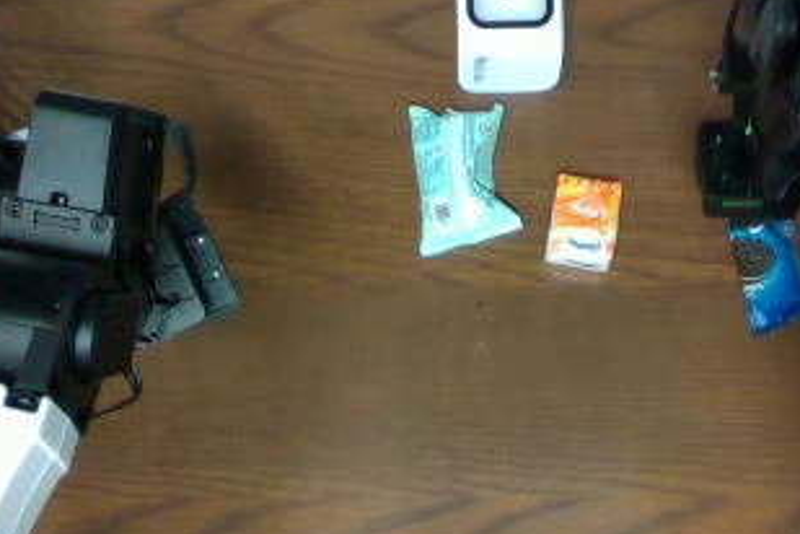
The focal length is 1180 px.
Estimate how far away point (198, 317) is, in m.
0.64
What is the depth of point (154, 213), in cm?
54.5
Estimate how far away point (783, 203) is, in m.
0.87
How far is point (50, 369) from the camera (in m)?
0.45
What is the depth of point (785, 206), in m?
0.87
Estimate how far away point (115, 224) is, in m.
0.51
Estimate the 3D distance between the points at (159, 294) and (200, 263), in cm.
5.2
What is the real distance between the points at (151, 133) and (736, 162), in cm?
47.3
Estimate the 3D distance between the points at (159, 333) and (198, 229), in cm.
6.0
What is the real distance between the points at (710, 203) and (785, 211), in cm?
5.9
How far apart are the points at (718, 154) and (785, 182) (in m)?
0.05
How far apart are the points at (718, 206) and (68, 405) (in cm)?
53.6
